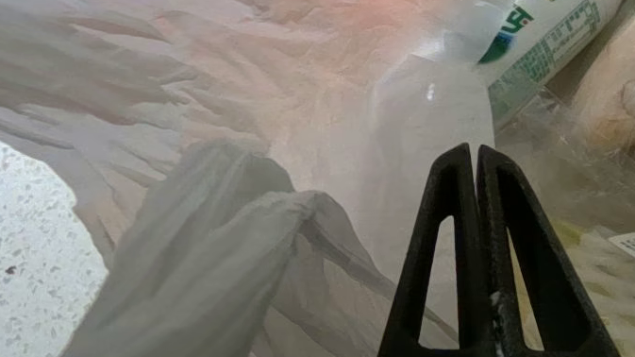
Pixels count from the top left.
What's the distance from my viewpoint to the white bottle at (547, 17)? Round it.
23 centimeters

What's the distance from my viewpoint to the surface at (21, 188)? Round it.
34 centimeters

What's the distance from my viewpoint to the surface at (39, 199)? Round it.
34 centimeters

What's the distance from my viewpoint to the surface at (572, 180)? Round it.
23 centimeters

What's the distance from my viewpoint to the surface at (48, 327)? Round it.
32 centimeters

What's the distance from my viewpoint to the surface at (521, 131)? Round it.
24 centimeters

